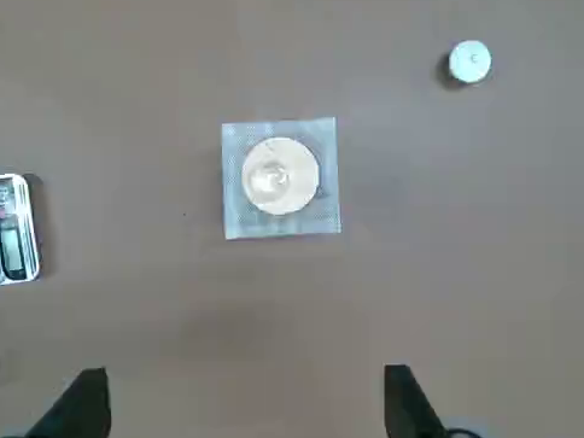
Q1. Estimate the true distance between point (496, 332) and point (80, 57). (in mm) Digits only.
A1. 680

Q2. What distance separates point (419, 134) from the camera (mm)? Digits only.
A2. 626

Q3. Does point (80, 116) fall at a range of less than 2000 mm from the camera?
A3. Yes

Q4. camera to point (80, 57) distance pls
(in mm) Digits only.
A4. 624

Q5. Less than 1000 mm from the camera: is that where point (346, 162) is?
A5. Yes

